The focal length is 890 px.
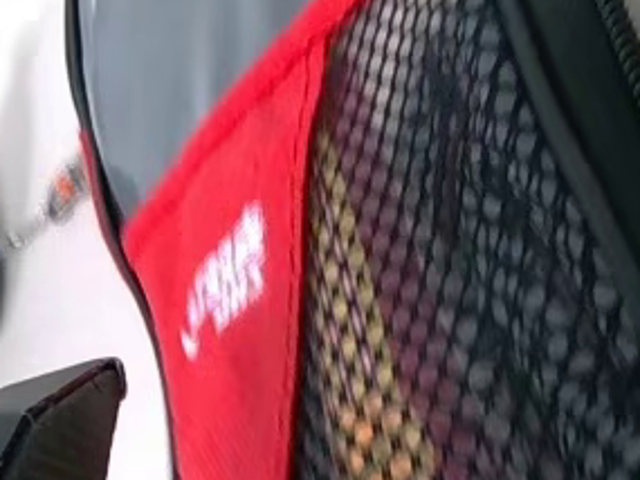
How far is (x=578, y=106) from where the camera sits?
0.308 ft

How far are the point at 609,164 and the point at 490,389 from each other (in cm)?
2.6

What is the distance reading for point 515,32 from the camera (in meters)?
0.101

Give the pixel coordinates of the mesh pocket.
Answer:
(483, 398)

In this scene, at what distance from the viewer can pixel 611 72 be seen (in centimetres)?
9.6

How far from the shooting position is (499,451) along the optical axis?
92 millimetres

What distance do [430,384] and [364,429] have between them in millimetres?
16

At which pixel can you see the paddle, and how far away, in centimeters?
[382, 440], 11.1 centimeters

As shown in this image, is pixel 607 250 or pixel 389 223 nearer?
pixel 607 250

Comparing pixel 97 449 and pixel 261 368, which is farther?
pixel 261 368

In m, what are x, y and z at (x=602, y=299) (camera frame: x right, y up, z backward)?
(0.026, -0.006, -0.083)

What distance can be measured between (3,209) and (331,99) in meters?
0.276

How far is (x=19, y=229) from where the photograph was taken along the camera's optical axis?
356 mm

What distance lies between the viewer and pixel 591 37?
98 millimetres

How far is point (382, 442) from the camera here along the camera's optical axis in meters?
0.111

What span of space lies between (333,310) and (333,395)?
0.012 meters

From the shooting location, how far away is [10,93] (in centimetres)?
39.0

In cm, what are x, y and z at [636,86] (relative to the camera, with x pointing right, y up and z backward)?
(3.4, 1.6, -9.6)
